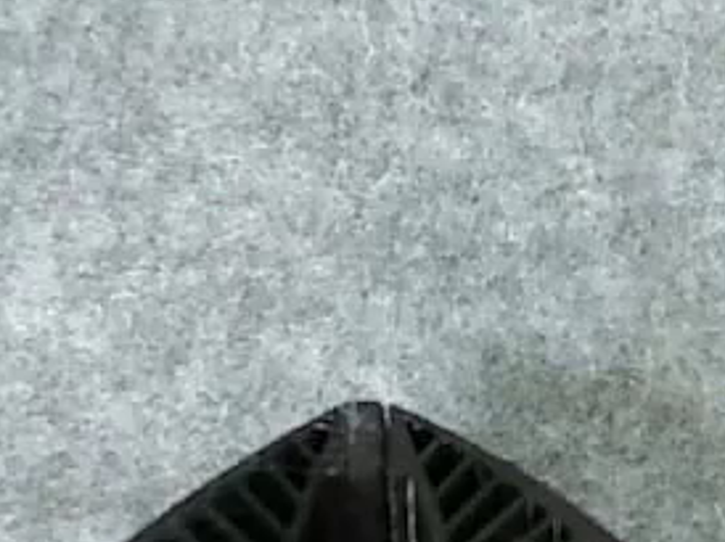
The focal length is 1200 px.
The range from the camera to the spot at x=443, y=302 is 143 mm.
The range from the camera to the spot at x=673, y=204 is 139 mm.
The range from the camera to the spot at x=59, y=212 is 154 mm.
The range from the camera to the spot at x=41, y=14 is 157 mm.
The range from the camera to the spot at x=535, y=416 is 140 mm.
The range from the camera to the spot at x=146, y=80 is 154 mm.
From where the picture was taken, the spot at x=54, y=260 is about 154 mm away.
